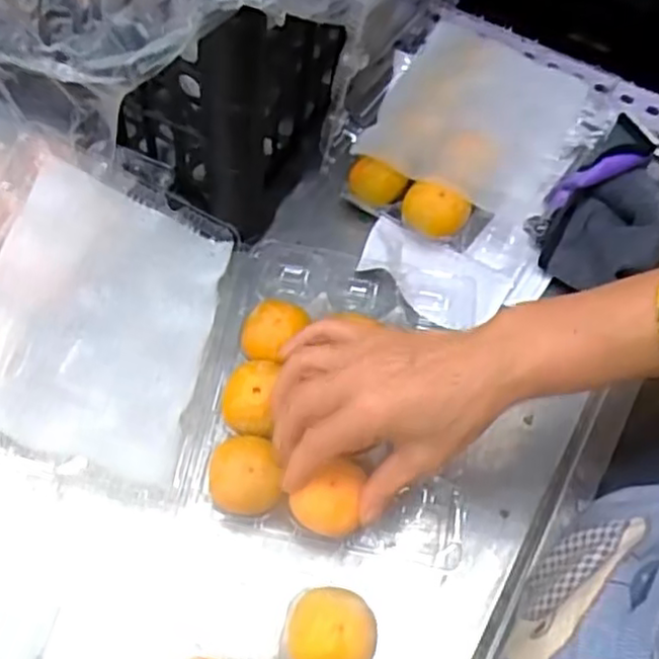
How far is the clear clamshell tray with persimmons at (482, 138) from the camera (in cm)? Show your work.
Opposite edges: (395, 73), (568, 166)
Real span: about 16.7 cm
Span in the image = sqrt((568 - 395)^2 + (166 - 73)^2) = 196 px
Focal length: about 700 px
Distance from the camera = focal length * real span / span in the image = 700 * 16.7 / 196 = 59.6 cm
